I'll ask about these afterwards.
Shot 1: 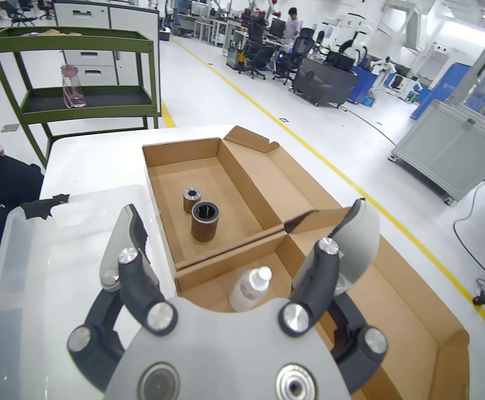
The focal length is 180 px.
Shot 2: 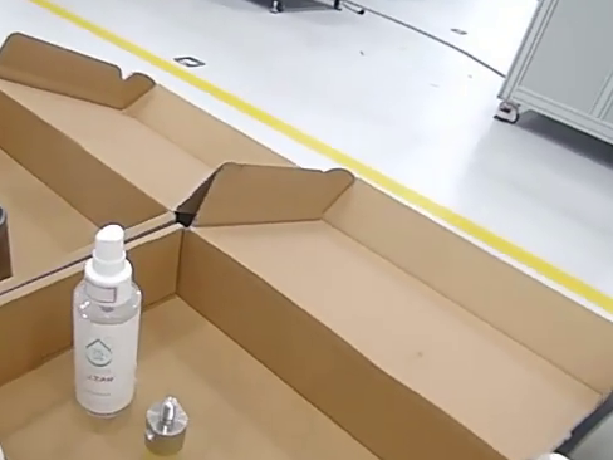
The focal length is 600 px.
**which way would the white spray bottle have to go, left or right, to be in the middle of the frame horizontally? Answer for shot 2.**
right

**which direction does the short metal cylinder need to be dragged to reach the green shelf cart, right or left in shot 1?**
left

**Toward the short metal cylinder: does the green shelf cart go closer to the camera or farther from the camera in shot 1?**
closer

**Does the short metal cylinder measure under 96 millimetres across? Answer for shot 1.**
Yes

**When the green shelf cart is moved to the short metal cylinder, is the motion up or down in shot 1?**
down

